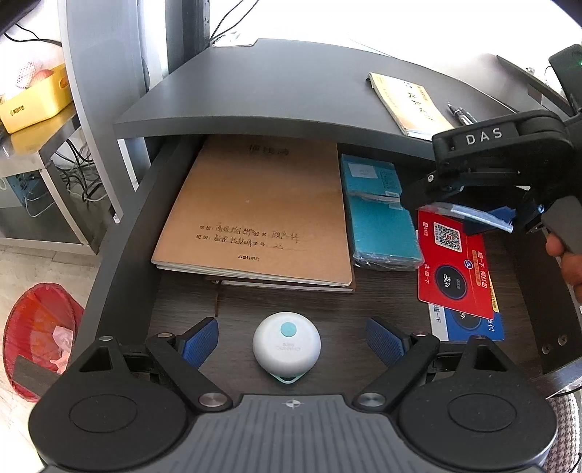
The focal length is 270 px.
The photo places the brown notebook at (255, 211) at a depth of 29.6 centimeters.
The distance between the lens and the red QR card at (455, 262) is 34.4 centimeters.
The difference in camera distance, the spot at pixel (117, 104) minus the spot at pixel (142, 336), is 19.8 centimeters.
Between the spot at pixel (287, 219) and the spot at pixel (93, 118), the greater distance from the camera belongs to the spot at pixel (93, 118).
